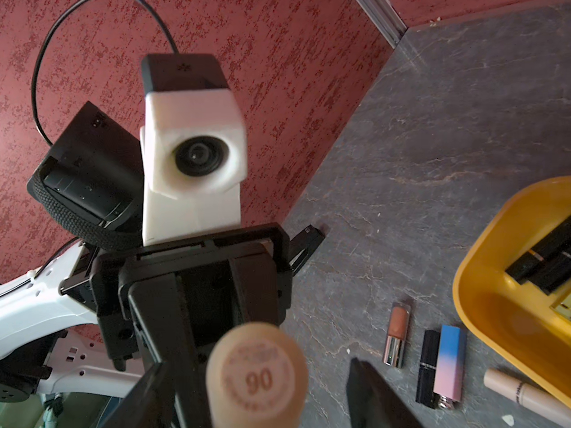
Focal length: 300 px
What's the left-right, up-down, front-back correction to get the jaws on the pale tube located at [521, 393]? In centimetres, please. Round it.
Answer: Right by 24 cm, down by 17 cm, forward by 12 cm
